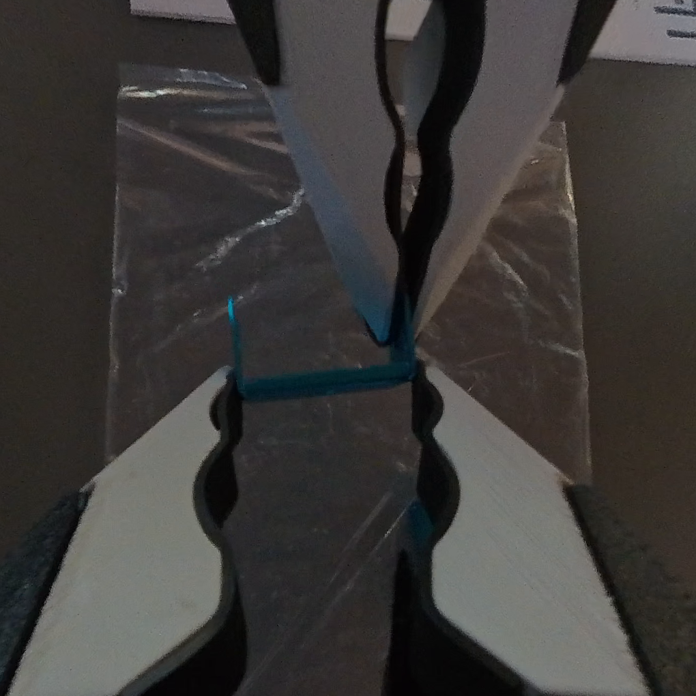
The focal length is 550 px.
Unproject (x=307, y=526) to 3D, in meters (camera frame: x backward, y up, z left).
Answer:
(-0.178, -0.062, 0.014)

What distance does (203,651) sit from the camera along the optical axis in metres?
0.063

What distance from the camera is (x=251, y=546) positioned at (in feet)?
0.563

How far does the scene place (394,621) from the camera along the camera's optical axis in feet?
0.574

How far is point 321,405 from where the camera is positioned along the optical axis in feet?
0.624

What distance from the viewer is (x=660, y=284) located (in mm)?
239

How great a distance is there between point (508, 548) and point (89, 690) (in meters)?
0.058

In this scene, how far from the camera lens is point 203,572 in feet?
0.239

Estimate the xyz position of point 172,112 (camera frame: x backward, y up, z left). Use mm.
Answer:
(-207, 80, 62)

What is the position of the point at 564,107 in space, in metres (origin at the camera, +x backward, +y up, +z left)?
(-0.251, 0.097, -0.090)

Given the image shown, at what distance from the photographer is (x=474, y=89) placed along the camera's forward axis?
0.118 m

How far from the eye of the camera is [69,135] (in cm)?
19.5

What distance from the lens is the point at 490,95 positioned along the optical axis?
0.119m
